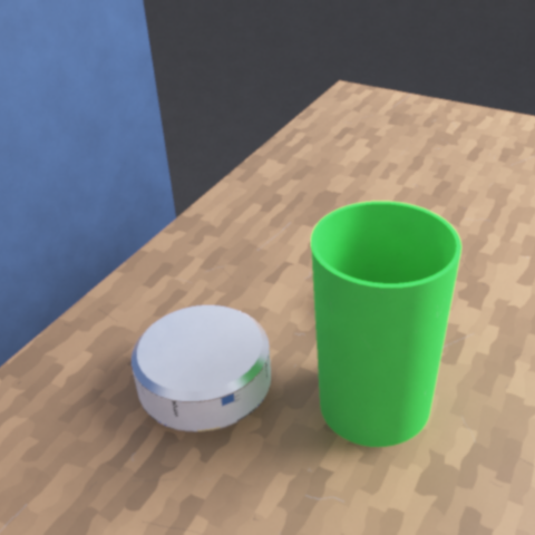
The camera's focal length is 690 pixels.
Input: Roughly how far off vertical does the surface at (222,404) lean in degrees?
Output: 0°
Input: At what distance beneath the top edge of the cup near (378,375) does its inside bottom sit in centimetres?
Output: 11.8 centimetres
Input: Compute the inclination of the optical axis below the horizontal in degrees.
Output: 37°
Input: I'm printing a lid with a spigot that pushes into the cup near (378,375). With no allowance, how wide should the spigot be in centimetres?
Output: 7.4 centimetres
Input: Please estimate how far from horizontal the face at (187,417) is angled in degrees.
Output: 90°
